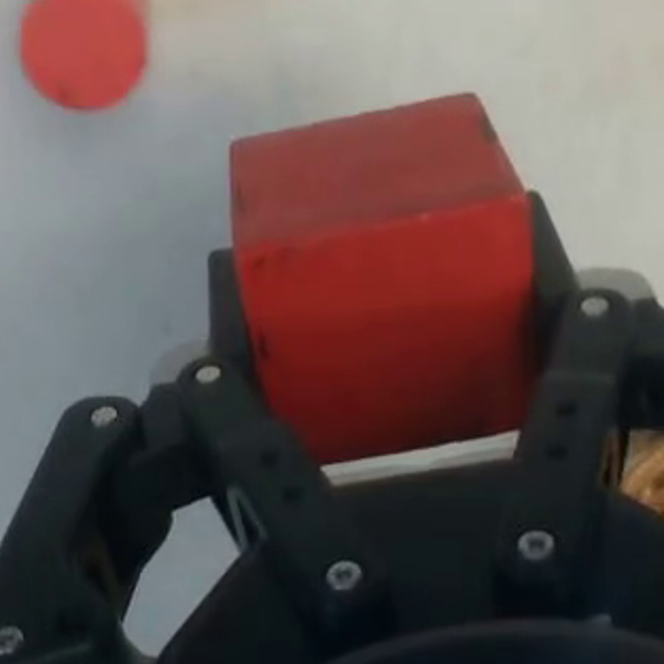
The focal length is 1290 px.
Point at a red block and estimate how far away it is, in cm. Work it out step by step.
Pixel: (382, 223)
Endpoints: (245, 309), (530, 254)
Apparent size = sqrt((530 - 245)**2 + (309 - 254)**2) = 290 px
Physical size ~ 4.2 cm
Distance from the camera = focal length * physical size / apparent size = 1290 * 4.2 / 290 = 18.7 cm
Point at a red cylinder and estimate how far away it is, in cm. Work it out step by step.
Pixel: (85, 22)
Endpoints: (24, 19), (147, 19)
Apparent size = 147 - 24 = 123 px
Physical size ~ 2.7 cm
Distance from the camera = focal length * physical size / apparent size = 1290 * 2.7 / 123 = 28.3 cm
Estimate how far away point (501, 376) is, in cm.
20.0
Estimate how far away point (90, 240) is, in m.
0.379
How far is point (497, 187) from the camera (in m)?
0.188
